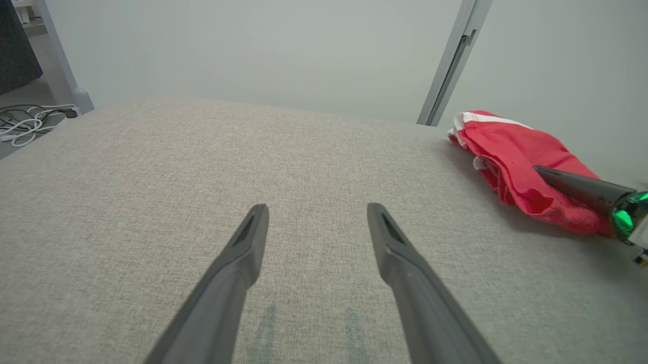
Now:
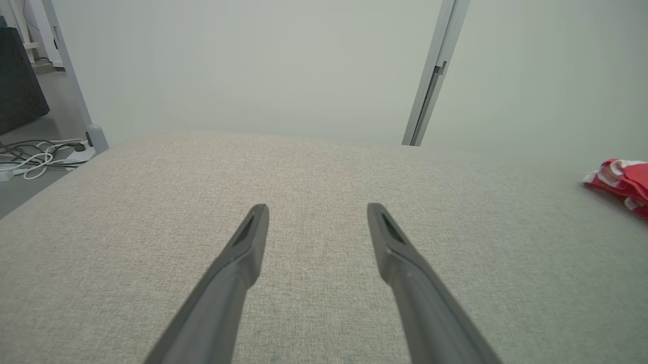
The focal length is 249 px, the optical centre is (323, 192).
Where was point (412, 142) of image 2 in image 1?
[429, 120]
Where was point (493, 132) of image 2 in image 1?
[519, 115]
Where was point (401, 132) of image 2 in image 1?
[416, 110]
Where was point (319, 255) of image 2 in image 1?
[314, 267]
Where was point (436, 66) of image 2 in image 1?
[464, 36]
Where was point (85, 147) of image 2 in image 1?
[76, 114]
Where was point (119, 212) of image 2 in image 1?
[67, 196]
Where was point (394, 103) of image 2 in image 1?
[412, 77]
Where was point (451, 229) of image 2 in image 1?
[485, 236]
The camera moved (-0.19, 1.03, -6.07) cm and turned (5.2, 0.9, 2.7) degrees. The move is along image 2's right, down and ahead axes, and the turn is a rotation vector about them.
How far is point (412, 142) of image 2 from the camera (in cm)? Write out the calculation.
In image 1: (429, 120)
Lens distortion: small
With the camera's turn undone = (429, 120) rotated by (-5.2, -0.9, -2.7) degrees = (419, 140)
Disparity in x = 419 - 412 = 7 px, too small to triangulate
Depth by eye ≈ 83.3 cm
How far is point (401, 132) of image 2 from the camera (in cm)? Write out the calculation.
In image 1: (416, 110)
Lens distortion: small
With the camera's turn undone = (416, 110) rotated by (-5.2, -0.9, -2.7) degrees = (406, 131)
Disparity in x = 406 - 401 = 5 px, too small to triangulate
Depth by eye ≈ 79.8 cm
